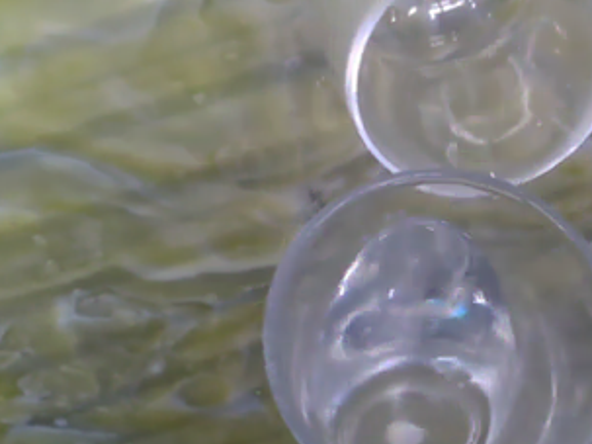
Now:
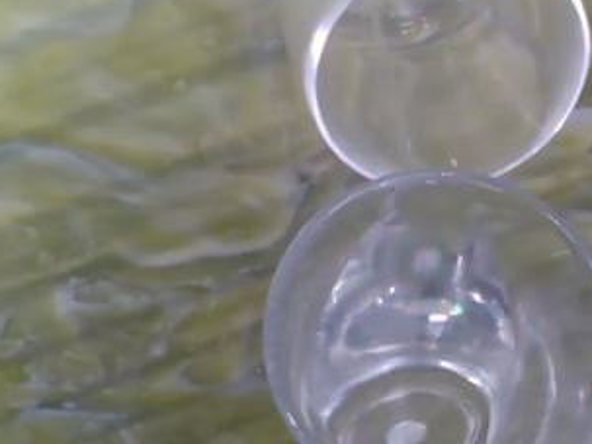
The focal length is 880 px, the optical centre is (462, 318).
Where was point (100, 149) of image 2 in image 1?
[115, 159]
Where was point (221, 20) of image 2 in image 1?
[245, 34]
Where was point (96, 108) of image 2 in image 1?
[114, 117]
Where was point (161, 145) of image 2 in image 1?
[175, 157]
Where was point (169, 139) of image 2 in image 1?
[184, 152]
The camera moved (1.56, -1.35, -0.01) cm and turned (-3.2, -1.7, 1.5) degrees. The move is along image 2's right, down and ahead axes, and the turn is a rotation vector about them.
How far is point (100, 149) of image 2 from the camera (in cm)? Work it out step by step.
In image 1: (115, 159)
Lens distortion: small
With the camera's turn undone = (115, 159) rotated by (3.2, 1.7, -1.5) degrees = (136, 119)
Disparity in x = 136 - 100 = 36 px
Pixels from centre = 136 - 462 = -326 px
Depth = (focal length * move right - pixels from centre * move ahead) / disparity = (880 * 1.56 - (-326) * (-0.01)) / 36 = (1372.8 - 3.26) / 36 = 1369.54 / 36 = 38.0 cm
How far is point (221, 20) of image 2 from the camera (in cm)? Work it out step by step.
In image 1: (245, 34)
Lens distortion: small
With the camera's turn undone = (245, 34) rotated by (3.2, 1.7, -1.5) degrees = (260, -14)
Disparity in x = 260 - 221 = 39 px
Pixels from centre = 260 - 462 = -202 px
Depth = (focal length * move right - pixels from centre * move ahead) / disparity = (880 * 1.56 - (-202) * (-0.01)) / 39 = (1372.8 - 2.02) / 39 = 1370.78 / 39 = 35.1 cm
